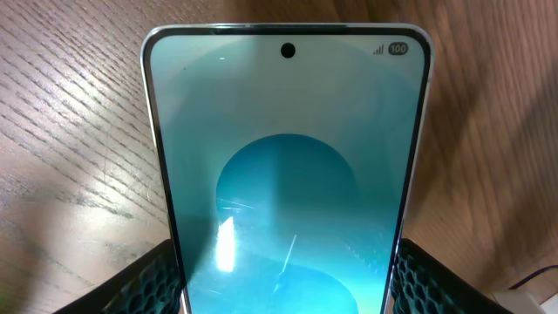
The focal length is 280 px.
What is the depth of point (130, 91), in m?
0.157
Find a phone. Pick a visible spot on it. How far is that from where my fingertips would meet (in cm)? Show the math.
Where the fingertips would meet: at (278, 257), depth ≈ 9.5 cm
Phone: at (288, 101), depth ≈ 6.8 cm
Forward = object depth - fingertip depth = 6.8 - 9.5 = -2.7 cm
Right of the fingertips ≈ 0.3 cm
Down from the fingertips ≈ -4.7 cm
Distance = √(forward² + right² + down²) = √((-2.7)² + 0.3² + (-4.7)²) = 5.4 cm
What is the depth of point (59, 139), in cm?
16.0
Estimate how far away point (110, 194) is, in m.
0.184
